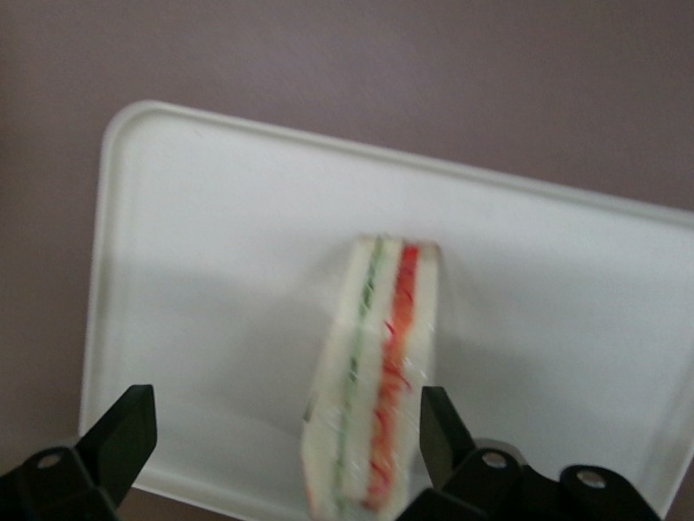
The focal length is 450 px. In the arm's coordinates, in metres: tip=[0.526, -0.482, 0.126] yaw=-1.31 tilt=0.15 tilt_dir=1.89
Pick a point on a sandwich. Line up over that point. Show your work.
Sandwich: at (373, 370)
Going straight down, the gripper lands at: (333, 299)
Gap right in the image: about 0.028 m
Gap up in the image: about -0.020 m
Image right, in the arm's axes = (cos(yaw), sin(yaw)) = (cos(-1.31), sin(-1.31)) = (0.258, -0.966)
Image up, in the arm's axes = (-sin(yaw), cos(yaw)) = (0.966, 0.258)
Move = gap right * image right + gap up * image up = 0.028 * (0.258, -0.966) + (-0.020) * (0.966, 0.258) = (-0.012, -0.032) m
Target = tip + move = (0.526, -0.482) + (-0.012, -0.032) = (0.514, -0.514) m
Distance to move = sqrt((-0.012)^2 + (-0.032)^2) = 0.034 m
Lined up before the move (within 0.02 m)? 0.034 >= 0.02, so no
